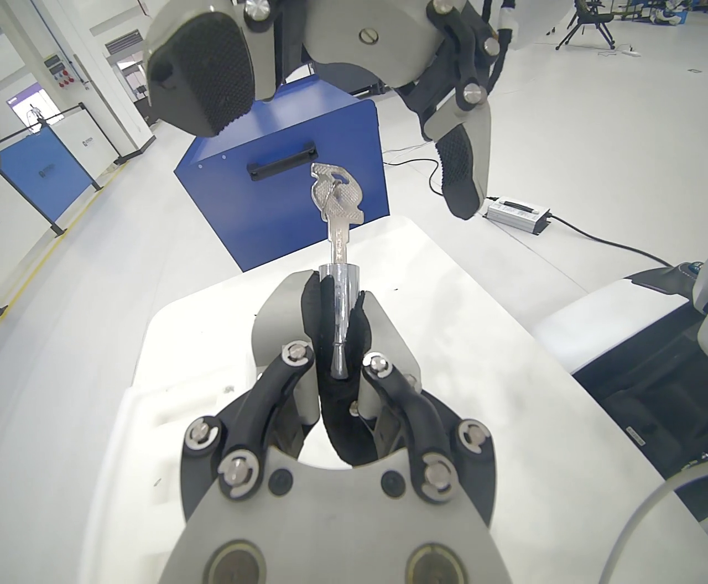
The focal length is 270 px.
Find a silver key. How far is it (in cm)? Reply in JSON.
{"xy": [335, 191], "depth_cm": 13.0}
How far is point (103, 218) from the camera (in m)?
3.069
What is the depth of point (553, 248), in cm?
119.2
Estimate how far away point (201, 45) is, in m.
0.080
